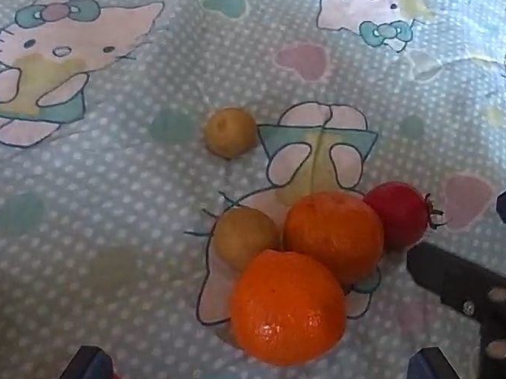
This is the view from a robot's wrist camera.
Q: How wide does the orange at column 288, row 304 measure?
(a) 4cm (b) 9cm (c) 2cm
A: a
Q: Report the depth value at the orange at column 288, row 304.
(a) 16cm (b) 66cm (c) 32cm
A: a
